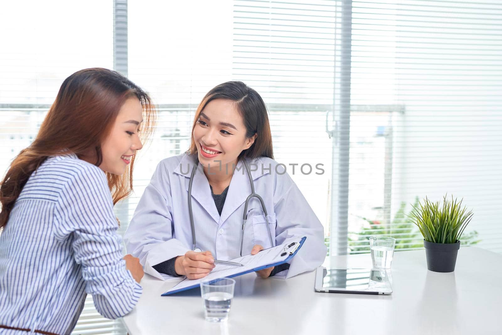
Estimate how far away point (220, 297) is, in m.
1.048
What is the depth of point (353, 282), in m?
1.352
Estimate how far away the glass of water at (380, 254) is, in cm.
149.6
